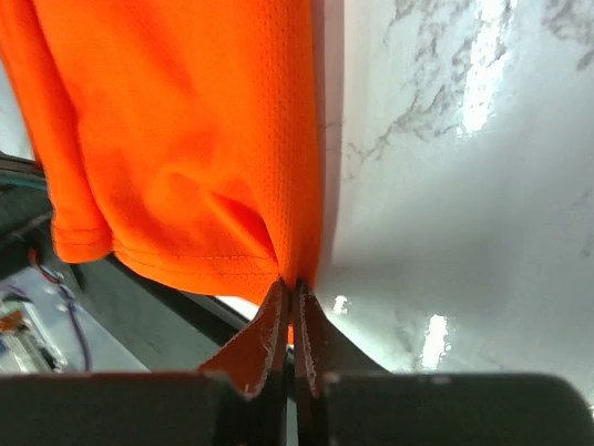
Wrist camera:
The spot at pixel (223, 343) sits 23.1 cm from the camera.
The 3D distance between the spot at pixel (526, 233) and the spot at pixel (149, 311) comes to 25.1 cm.
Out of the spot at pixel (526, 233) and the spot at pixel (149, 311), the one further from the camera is the spot at pixel (149, 311).
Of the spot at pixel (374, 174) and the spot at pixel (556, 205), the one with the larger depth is the spot at pixel (374, 174).
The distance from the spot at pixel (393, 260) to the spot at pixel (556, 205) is 4.5 cm.
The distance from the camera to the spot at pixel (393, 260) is 11.9 cm.
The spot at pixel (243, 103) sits 11.3 cm from the camera.
